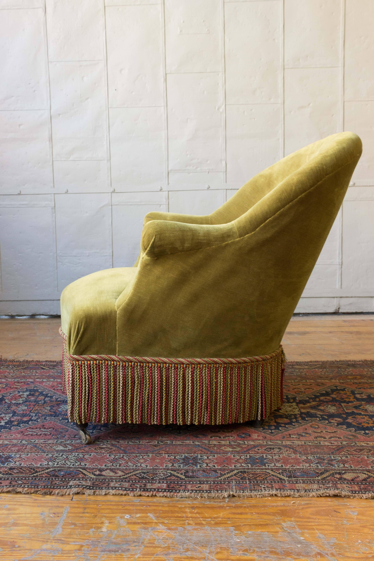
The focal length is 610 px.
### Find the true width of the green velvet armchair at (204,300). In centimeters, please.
56.9

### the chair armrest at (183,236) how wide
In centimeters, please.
9.1

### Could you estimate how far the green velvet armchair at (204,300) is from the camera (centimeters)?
157.4

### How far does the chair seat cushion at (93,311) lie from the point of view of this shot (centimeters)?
157.4

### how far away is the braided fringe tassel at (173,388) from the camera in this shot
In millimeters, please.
1616

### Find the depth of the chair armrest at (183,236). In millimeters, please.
1534

